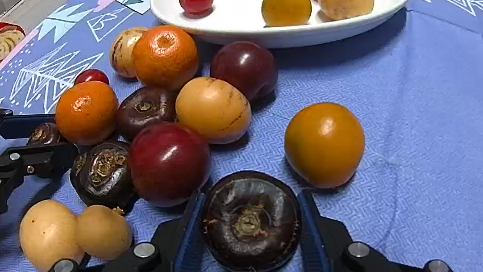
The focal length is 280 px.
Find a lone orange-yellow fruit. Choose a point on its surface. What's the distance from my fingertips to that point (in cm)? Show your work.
Where the fingertips would meet: at (252, 206), depth ≈ 12.9 cm
Lone orange-yellow fruit: at (324, 144), depth ≈ 11.3 cm
Ahead = object depth − fingertip depth = 11.3 − 12.9 = -1.6 cm
Right of the fingertips ≈ 3.0 cm
Down from the fingertips ≈ -3.1 cm
Total distance = √(ahead² + right² + down²) = √((-1.6)² + 3.0² + (-3.1)²) = 4.6 cm
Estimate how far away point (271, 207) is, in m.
0.105
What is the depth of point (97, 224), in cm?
10.8
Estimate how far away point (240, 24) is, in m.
0.223
